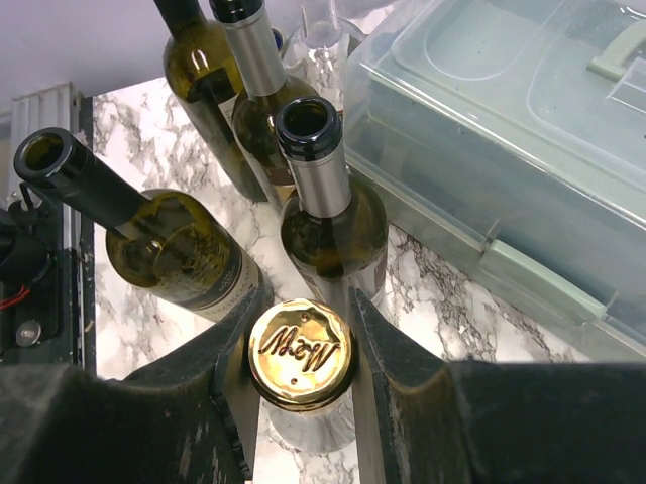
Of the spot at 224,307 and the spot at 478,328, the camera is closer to the spot at 224,307.
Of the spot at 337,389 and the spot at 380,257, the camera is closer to the spot at 337,389.
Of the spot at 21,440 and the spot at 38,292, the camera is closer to the spot at 21,440.
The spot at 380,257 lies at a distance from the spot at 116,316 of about 0.350 metres.
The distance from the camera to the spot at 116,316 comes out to 0.460 metres.
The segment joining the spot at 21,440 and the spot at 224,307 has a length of 0.316 metres.
